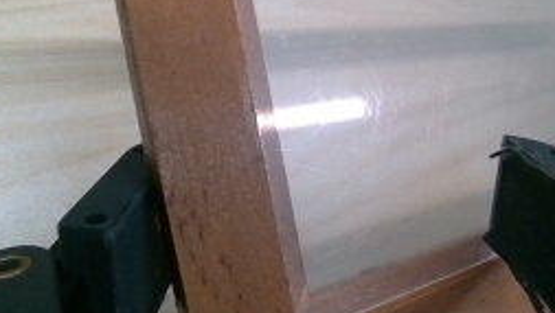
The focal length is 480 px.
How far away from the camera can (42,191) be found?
0.437 ft

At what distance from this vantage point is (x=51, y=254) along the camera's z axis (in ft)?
0.22

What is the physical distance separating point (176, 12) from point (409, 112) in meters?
0.14

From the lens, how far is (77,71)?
0.507 feet

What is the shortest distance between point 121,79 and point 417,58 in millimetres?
131

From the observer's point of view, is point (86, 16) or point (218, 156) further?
point (86, 16)

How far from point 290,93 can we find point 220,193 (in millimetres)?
109

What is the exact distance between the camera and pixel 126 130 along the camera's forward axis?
0.493ft

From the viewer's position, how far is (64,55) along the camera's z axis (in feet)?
0.51

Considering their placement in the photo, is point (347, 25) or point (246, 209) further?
point (347, 25)

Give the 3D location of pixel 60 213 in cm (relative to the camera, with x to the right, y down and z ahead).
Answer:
(-5.9, 1.5, 13.2)

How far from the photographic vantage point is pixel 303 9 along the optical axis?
20.5 cm

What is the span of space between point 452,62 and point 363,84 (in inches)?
2.29

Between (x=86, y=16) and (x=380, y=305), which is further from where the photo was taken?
(x=86, y=16)

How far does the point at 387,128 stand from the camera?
0.19m

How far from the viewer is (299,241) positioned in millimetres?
144

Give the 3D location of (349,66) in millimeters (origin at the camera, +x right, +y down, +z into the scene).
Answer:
(30, -38, 197)

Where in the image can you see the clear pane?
(494, 47)
